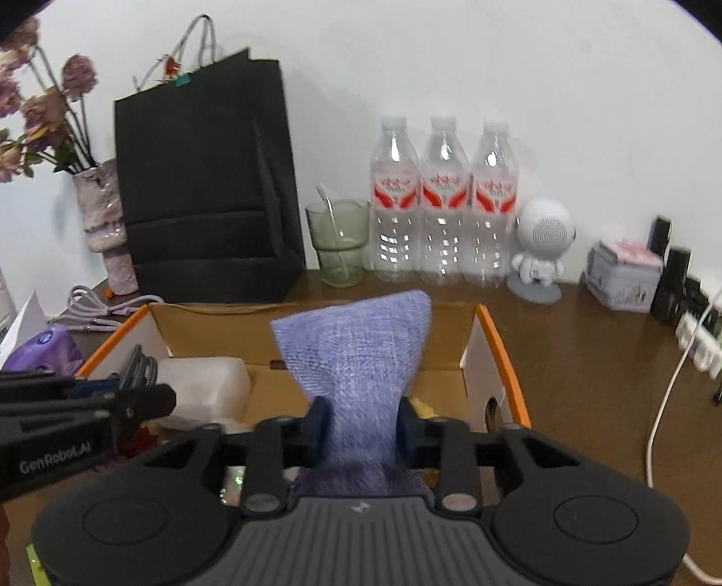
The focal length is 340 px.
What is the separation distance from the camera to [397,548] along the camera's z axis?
0.147 feet

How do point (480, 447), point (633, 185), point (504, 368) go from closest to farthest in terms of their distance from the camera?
1. point (480, 447)
2. point (504, 368)
3. point (633, 185)

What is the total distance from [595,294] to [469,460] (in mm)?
479

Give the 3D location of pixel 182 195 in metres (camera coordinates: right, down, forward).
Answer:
(-0.237, -0.169, 0.372)

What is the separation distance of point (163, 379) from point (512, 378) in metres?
0.269

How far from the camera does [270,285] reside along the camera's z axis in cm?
42.5

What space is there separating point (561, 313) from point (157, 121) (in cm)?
59.3

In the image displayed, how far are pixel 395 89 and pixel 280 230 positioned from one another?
246mm

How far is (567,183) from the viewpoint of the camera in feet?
1.257

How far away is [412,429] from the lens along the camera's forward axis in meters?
0.099

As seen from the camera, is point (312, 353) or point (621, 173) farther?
point (621, 173)

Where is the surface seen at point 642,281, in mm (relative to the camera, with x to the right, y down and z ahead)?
(403, -63, 356)

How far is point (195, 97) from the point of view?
306 mm

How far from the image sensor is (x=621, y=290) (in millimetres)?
369

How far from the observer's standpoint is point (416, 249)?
0.444 m

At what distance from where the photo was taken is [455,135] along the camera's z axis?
14.22 inches

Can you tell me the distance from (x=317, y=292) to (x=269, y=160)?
0.190 metres

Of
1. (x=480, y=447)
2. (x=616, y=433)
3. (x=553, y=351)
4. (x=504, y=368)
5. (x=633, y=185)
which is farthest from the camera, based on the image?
(x=633, y=185)

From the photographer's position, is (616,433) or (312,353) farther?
(616,433)

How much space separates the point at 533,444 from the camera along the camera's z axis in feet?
0.254

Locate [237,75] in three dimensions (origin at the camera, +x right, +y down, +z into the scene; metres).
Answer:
(-0.143, -0.284, 0.283)

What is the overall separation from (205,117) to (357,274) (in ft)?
0.973

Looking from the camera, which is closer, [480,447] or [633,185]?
[480,447]
